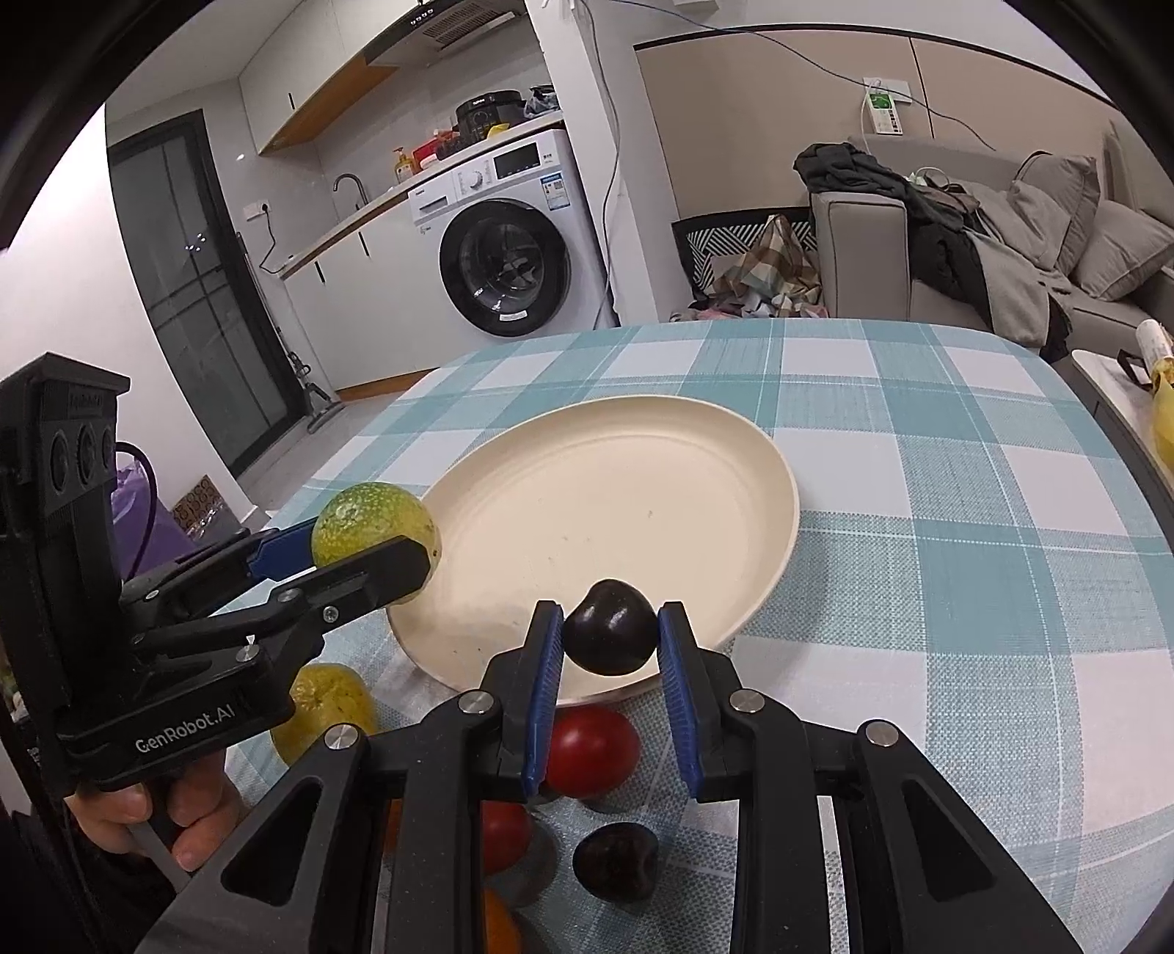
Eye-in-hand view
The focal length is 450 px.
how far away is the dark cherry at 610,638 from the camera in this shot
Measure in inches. roughly 4.5 in
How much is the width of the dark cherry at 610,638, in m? roughly 0.024 m
